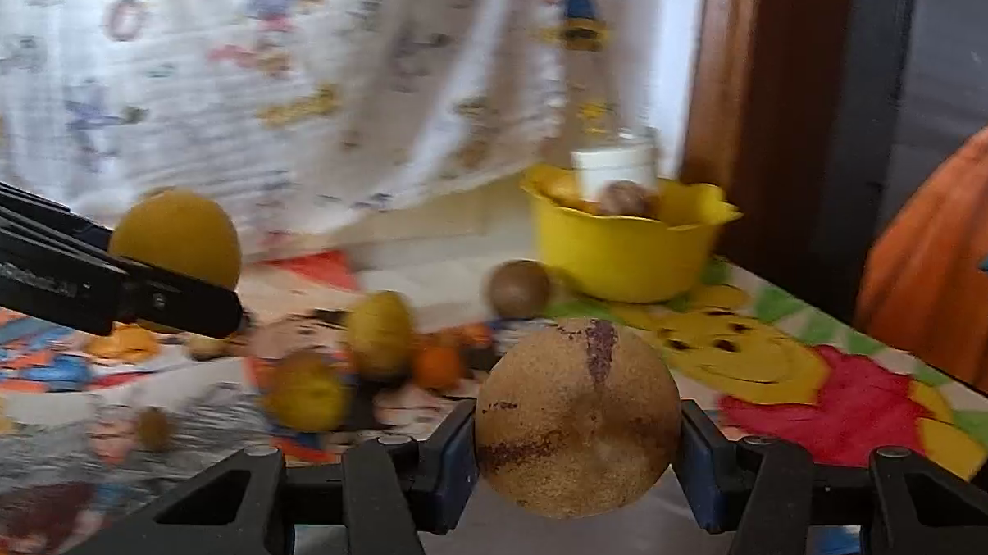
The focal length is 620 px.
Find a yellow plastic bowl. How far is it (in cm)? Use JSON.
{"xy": [613, 258], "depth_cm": 54.5}
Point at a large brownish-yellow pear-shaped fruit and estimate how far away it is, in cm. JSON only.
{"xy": [577, 417], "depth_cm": 11.2}
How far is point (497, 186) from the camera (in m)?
0.658
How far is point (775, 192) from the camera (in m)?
0.748
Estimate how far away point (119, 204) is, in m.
0.387
